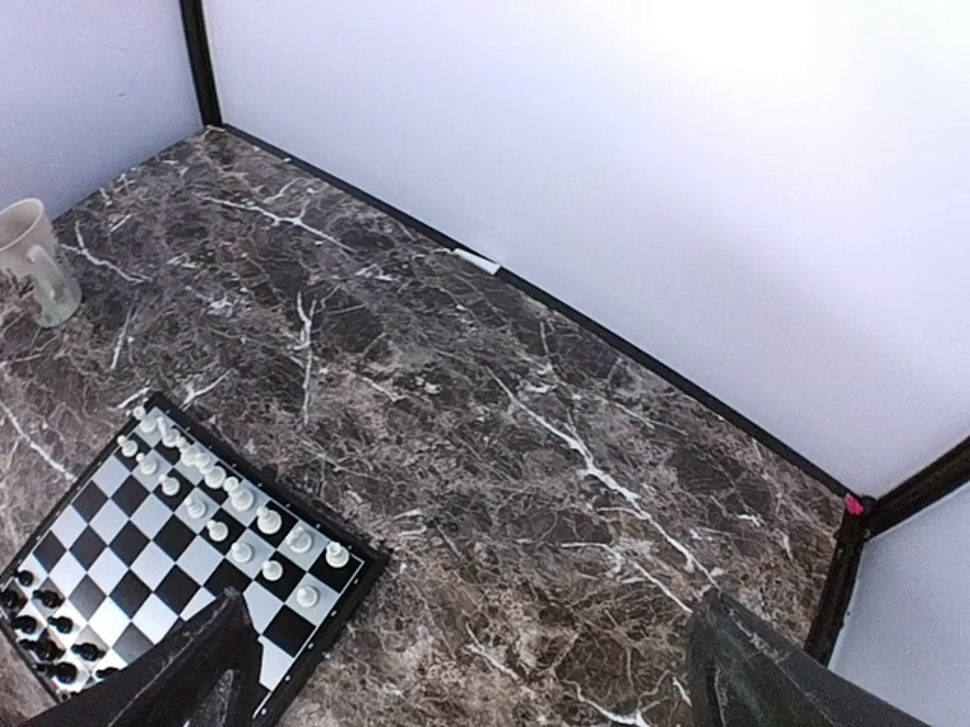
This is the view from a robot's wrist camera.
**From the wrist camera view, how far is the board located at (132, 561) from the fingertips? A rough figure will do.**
40 cm

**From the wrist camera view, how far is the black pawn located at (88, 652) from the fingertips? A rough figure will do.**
41 cm

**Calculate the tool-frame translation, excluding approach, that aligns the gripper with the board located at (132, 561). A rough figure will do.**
left: 28 cm and down: 21 cm

